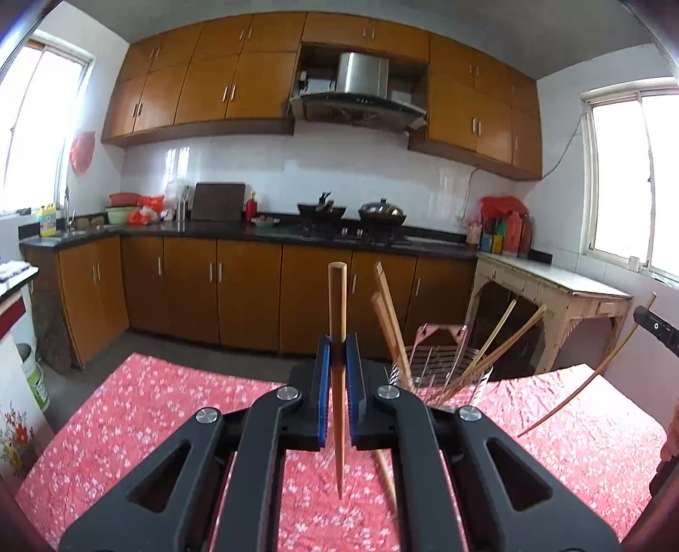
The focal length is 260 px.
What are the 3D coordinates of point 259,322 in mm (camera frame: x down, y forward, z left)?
(275, 1473, 465)

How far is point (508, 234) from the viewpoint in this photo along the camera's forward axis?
1684 millimetres

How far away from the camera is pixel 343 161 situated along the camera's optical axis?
180.2 centimetres

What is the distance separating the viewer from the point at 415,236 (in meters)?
1.964

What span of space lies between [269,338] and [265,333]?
44 millimetres

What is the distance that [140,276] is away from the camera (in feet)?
4.380

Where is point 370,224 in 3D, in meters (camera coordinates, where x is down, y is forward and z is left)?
(-0.327, 1.632, -0.202)

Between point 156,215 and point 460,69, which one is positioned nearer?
point 460,69

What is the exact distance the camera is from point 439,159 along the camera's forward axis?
1.839 metres

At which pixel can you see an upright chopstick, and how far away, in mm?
(338, 323), 114 mm

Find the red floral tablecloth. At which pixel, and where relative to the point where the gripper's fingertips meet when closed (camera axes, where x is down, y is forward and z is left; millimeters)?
[161, 408], offset (172, 171, 278)

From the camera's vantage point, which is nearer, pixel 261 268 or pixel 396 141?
pixel 261 268

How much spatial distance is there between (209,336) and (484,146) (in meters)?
2.252

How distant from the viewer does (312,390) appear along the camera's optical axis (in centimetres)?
8.2

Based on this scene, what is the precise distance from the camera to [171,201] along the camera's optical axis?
166.9 centimetres

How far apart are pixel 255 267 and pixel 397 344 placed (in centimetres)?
121.4

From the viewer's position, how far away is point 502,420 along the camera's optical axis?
356 mm

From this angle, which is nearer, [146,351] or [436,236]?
[146,351]

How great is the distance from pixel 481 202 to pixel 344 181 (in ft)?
3.853
